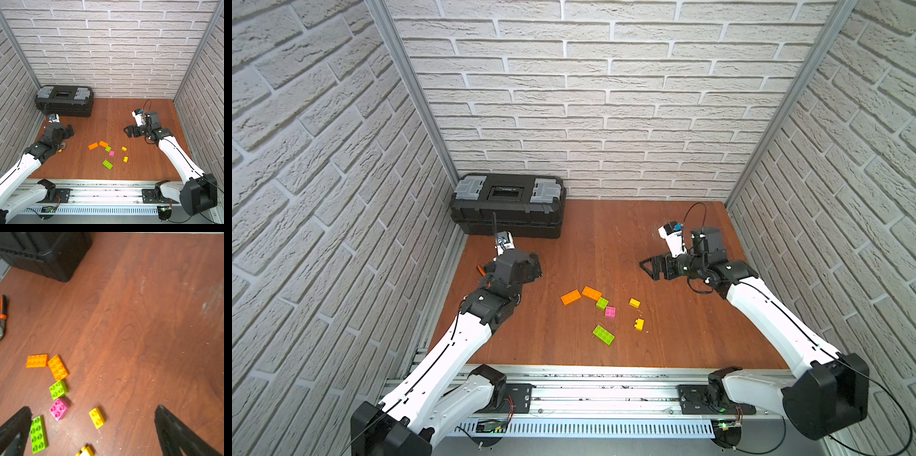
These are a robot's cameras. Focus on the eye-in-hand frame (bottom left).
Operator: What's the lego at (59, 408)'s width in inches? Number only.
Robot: 1.5
